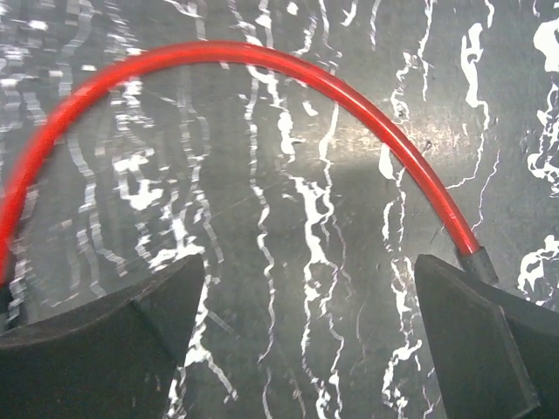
What's the distance from my viewpoint to the point at (499, 343), in cm? No need to be exact.
around 8cm
whether the point at (164, 330) is farther from the viewer than the point at (376, 177)
no
Depth reading at the point at (164, 148), in cm? No need to be exact.
around 29cm
Find the real distance, not the image one, between the point at (499, 343) and the point at (164, 330). Measure in cm. No need to be exact.
around 9cm
How far does the point at (293, 332) lie from the point of view of this shot, in cm? No need to be exact.
around 28cm
